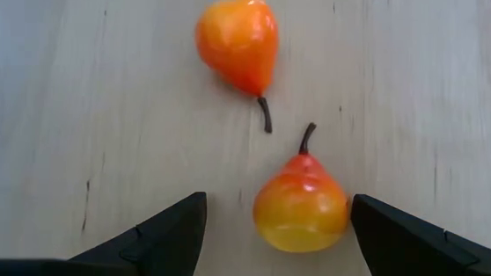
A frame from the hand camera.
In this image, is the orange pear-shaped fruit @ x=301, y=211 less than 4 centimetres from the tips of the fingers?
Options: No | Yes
Yes
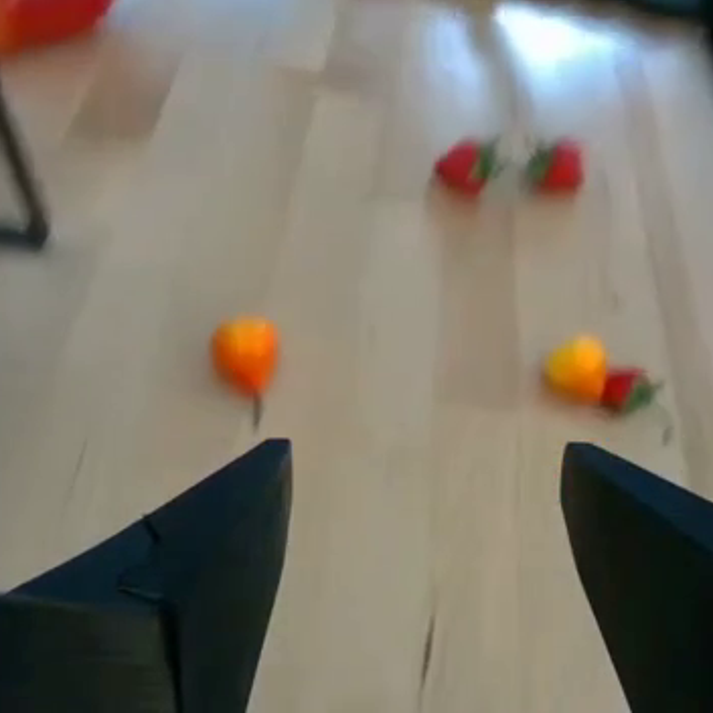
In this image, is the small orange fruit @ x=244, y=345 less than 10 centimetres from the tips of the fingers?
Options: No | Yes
No
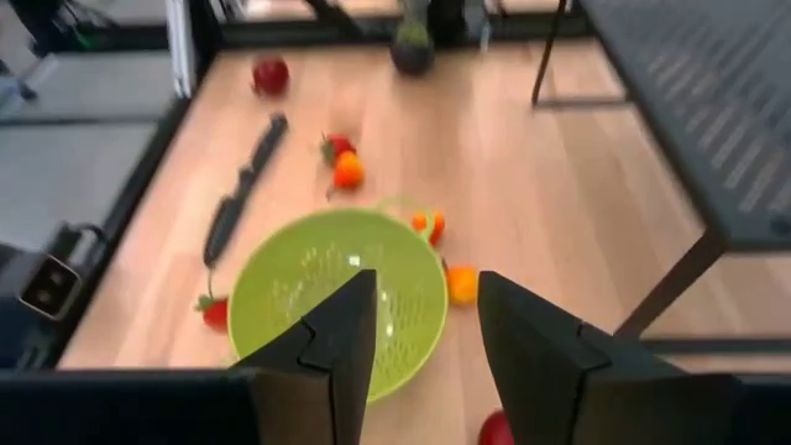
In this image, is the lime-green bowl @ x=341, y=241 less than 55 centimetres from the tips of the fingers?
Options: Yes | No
Yes
